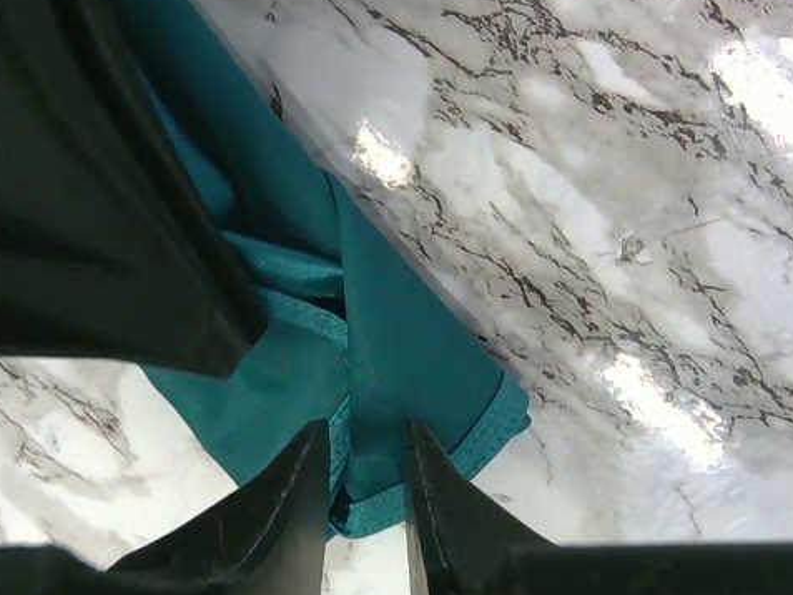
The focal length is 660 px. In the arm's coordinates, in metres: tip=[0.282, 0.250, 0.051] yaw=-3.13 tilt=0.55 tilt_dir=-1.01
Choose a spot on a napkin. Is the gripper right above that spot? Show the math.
Napkin: pixel (404, 349)
Spot straight below the gripper: (373, 424)
Error right in the image: about 0.005 m
Error up in the image: about 0.016 m
Image right, in the arm's axes = (cos(yaw), sin(yaw)) = (cos(-3.13), sin(-3.13)) = (-1.000, -0.012)
Image up, in the arm's axes = (-sin(yaw), cos(yaw)) = (0.012, -1.000)
Move = error right * image right + error up * image up = 0.005 * (-1.000, -0.012) + 0.016 * (0.012, -1.000) = (-0.005, -0.016) m
Goal = tip + move = (0.282, 0.250) + (-0.005, -0.016) = (0.277, 0.234) m
Length of the move = sqrt((-0.005)^2 + (-0.016)^2) = 0.017 m
Lined up (within 0.02 m)? 0.017 < 0.02, so yes
